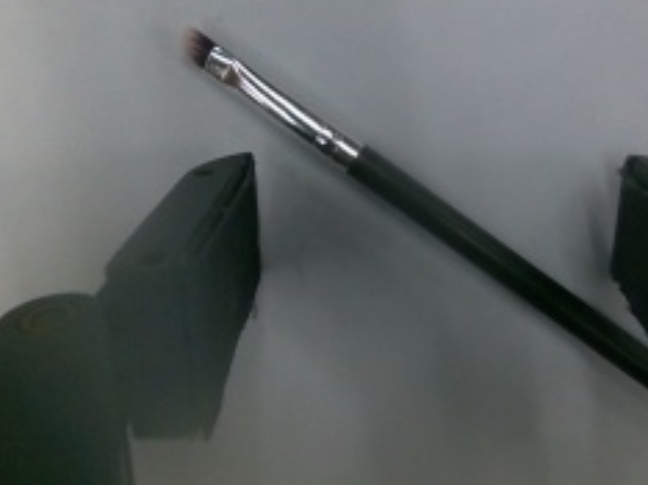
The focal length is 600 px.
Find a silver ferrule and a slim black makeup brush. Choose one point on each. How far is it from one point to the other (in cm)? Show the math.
Silver ferrule: pixel (222, 67), depth ≈ 10.7 cm
Slim black makeup brush: pixel (366, 164), depth ≈ 10.3 cm
Offset in the image plane ≈ 3.1 cm
Depth offset = 10.7 - 10.3 = 0.4 cm
Straight-line distance = √(offset in the image plane² + depth offset²) = √(3.1² + 0.4²) = 3.1 cm
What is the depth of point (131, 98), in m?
0.109
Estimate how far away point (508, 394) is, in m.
0.108
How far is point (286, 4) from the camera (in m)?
0.107
